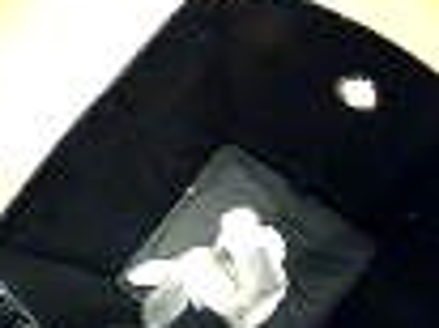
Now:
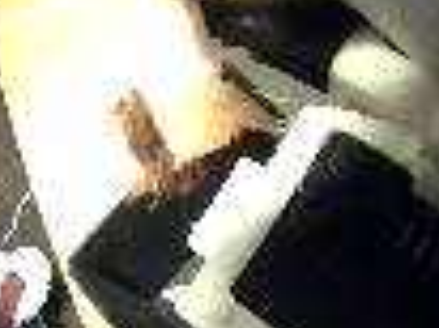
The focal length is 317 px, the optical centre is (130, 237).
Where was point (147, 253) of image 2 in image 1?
[100, 225]
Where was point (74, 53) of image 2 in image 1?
[18, 5]
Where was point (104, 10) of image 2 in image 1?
out of view
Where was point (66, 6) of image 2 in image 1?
out of view
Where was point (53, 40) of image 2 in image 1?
out of view
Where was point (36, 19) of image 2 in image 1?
out of view
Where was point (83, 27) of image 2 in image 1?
out of view
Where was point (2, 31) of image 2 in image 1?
out of view
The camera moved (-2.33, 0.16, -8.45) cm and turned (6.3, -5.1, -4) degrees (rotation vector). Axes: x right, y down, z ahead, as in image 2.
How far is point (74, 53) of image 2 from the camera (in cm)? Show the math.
Same point in image 1: (18, 5)
Lens distortion: too large to triangulate
Depth by eye: about 89.6 cm
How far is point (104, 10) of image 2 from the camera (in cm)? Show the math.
Same point in image 1: out of view, so can't triangulate
Depth by eye: about 95.1 cm
